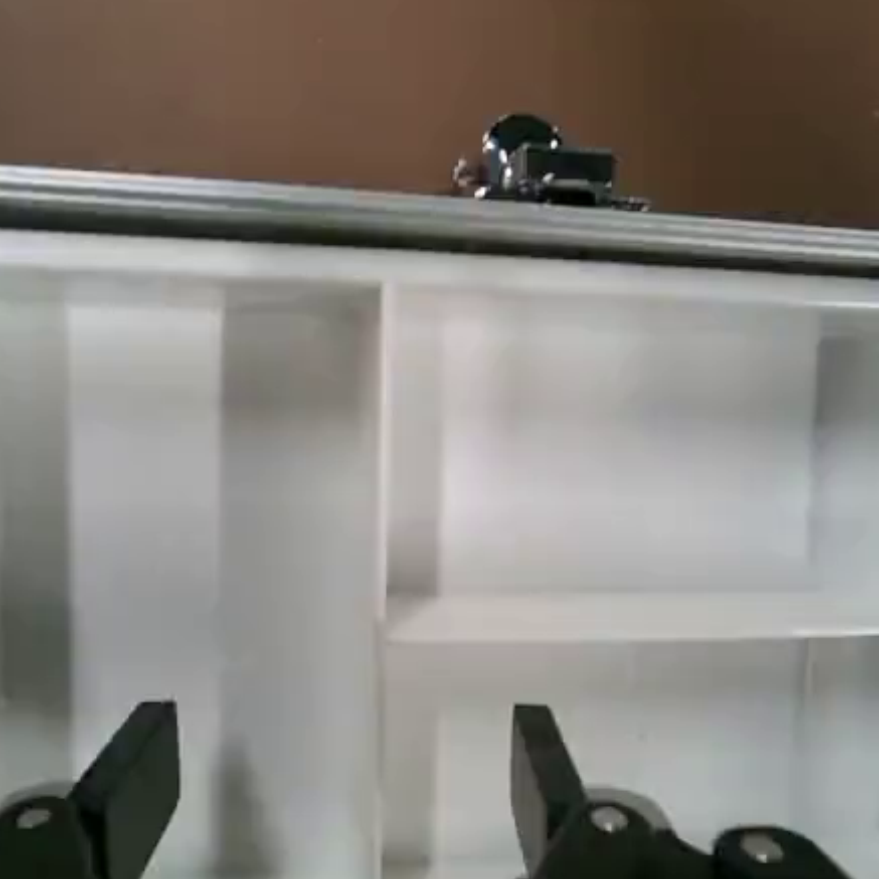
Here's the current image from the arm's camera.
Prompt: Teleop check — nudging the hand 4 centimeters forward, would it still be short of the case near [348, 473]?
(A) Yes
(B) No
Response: B

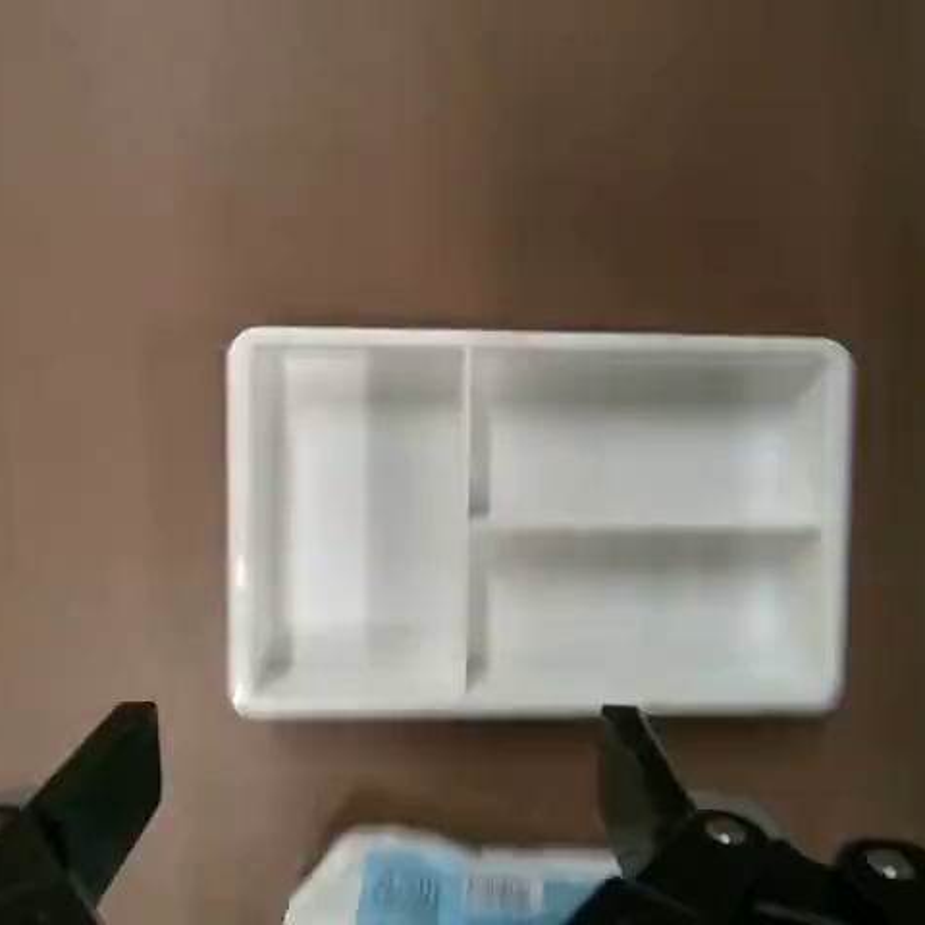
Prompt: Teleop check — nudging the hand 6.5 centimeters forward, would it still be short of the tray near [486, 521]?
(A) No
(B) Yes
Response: B

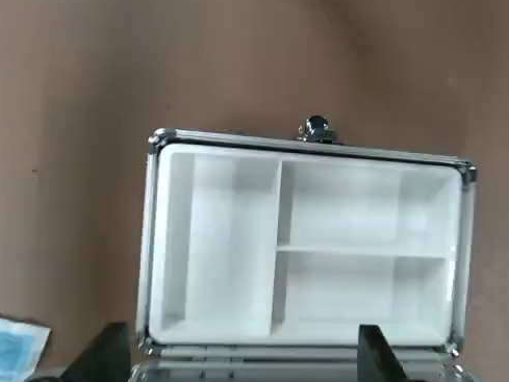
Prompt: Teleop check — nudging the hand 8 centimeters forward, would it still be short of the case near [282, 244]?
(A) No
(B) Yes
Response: B

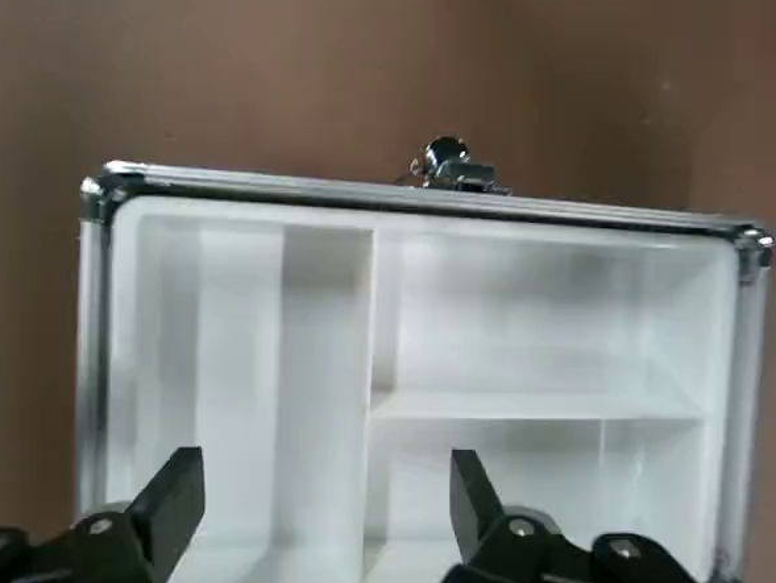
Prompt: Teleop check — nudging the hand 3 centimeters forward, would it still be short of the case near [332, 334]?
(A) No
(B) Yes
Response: B

